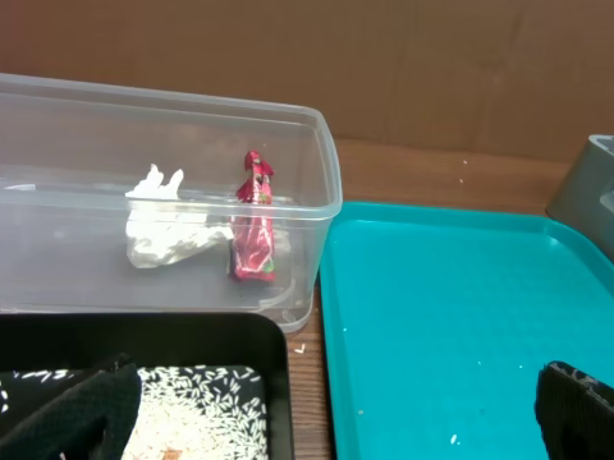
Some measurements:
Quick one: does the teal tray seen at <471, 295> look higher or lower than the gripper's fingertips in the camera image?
higher
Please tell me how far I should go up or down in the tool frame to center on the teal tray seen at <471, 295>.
down by 5.6 inches
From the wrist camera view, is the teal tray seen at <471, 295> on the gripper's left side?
no
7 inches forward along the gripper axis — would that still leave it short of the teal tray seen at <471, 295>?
yes
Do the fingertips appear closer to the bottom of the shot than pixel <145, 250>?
yes
